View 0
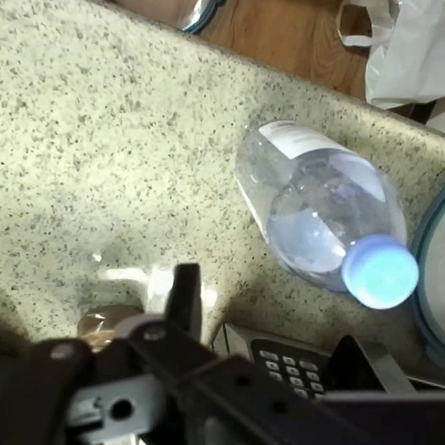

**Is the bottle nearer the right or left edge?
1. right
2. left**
1. right

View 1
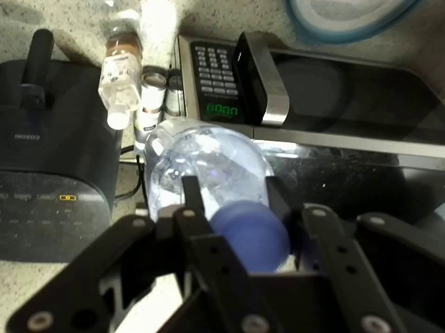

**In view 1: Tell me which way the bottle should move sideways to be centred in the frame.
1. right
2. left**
1. right

